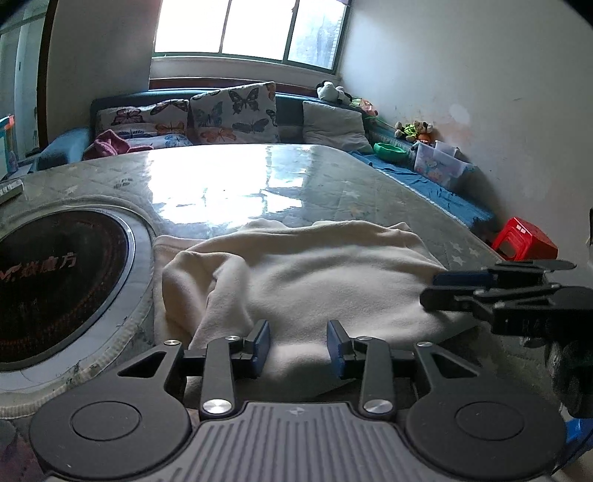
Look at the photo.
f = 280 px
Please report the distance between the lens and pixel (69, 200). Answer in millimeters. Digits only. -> 277
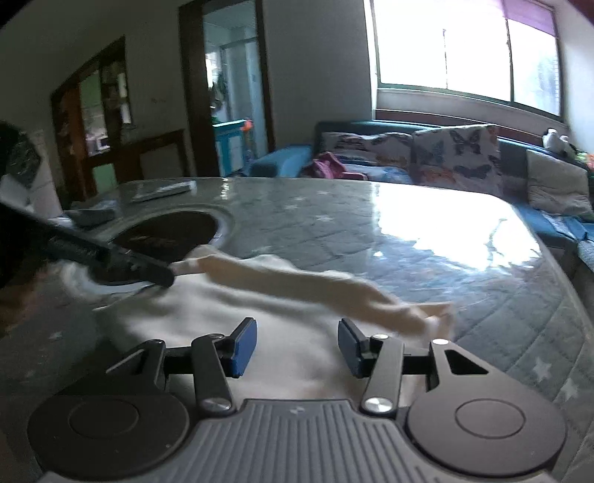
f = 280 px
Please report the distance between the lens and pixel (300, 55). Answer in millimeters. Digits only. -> 1624
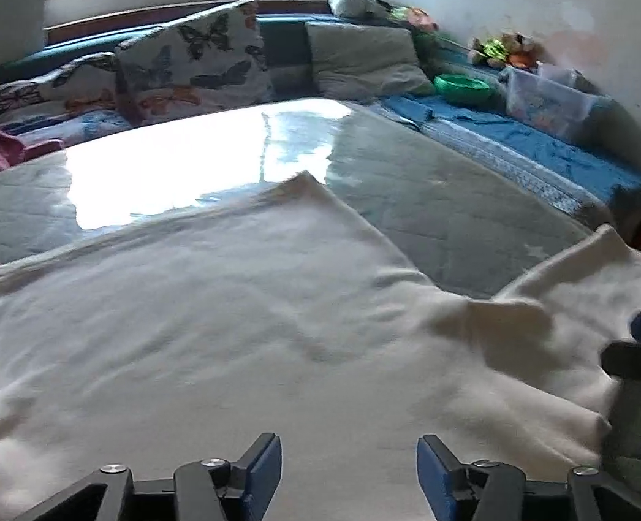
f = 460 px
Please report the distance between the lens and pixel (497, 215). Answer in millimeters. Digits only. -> 387
